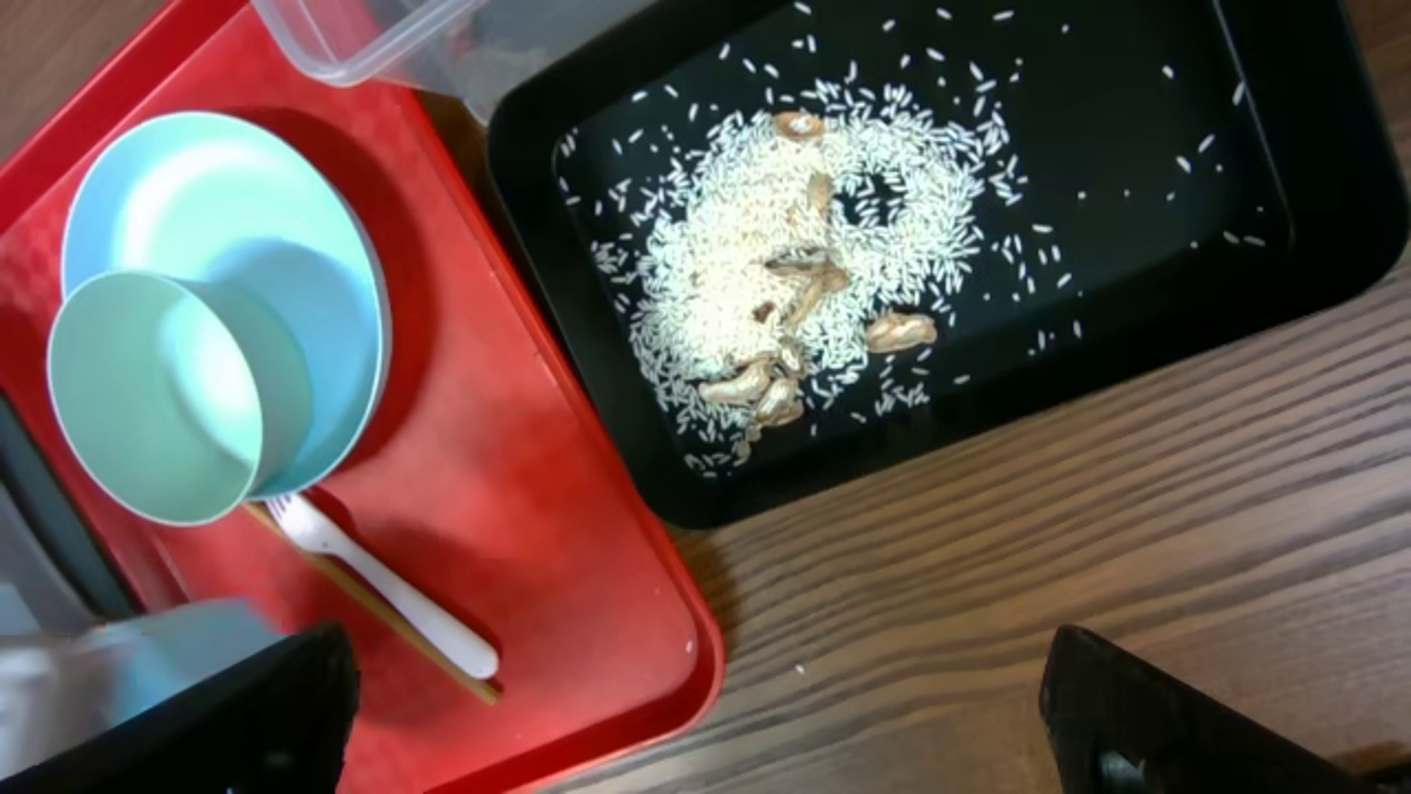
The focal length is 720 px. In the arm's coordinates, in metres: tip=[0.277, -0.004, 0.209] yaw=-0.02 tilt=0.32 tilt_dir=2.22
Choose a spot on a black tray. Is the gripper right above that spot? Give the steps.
Black tray: pixel (1169, 298)
Where the gripper would land: (803, 387)
Gap right in the image ≈ 0.136 m
Gap up in the image ≈ 0.040 m
Image right, in the arm's axes = (cos(yaw), sin(yaw)) = (cos(-0.02), sin(-0.02)) = (1.000, -0.020)
Image up, in the arm's axes = (-sin(yaw), cos(yaw)) = (0.020, 1.000)
Move = gap right × image right + gap up × image up = 0.136 × (1.000, -0.020) + 0.040 × (0.020, 1.000) = (0.137, 0.037) m
New position = tip + move = (0.277, -0.004) + (0.137, 0.037) = (0.414, 0.033) m
Distance to move = √(0.137² + 0.037²) = 0.142 m
Lined up (within 0.02 m)? 0.142 ≥ 0.02, so no
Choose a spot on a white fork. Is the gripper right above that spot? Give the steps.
White fork: pixel (305, 526)
Where the gripper would land: (803, 387)
Gap right in the image ≈ -0.253 m
Gap up in the image ≈ -0.083 m
Image right, in the arm's axes = (cos(yaw), sin(yaw)) = (cos(-0.02), sin(-0.02)) = (1.000, -0.020)
Image up, in the arm's axes = (-sin(yaw), cos(yaw)) = (0.020, 1.000)
Move = gap right × image right + gap up × image up = -0.253 × (1.000, -0.020) + (-0.083) × (0.020, 1.000) = (-0.255, -0.078) m
New position = tip + move = (0.277, -0.004) + (-0.255, -0.078) = (0.022, -0.082) m
Distance to move = √((-0.255)² + (-0.078)²) = 0.267 m
Lined up (within 0.02 m)? 0.267 ≥ 0.02, so no
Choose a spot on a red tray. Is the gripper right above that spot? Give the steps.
Red tray: pixel (481, 495)
Where the gripper would land: (803, 387)
Gap right in the image ≈ -0.155 m
Gap up in the image ≈ -0.060 m
Image right, in the arm's axes = (cos(yaw), sin(yaw)) = (cos(-0.02), sin(-0.02)) = (1.000, -0.020)
Image up, in the arm's axes = (-sin(yaw), cos(yaw)) = (0.020, 1.000)
Move = gap right × image right + gap up × image up = -0.155 × (1.000, -0.020) + (-0.060) × (0.020, 1.000) = (-0.156, -0.057) m
New position = tip + move = (0.277, -0.004) + (-0.156, -0.057) = (0.121, -0.061) m
Distance to move = √((-0.156)² + (-0.057)²) = 0.166 m
Lined up (within 0.02 m)? 0.166 ≥ 0.02, so no
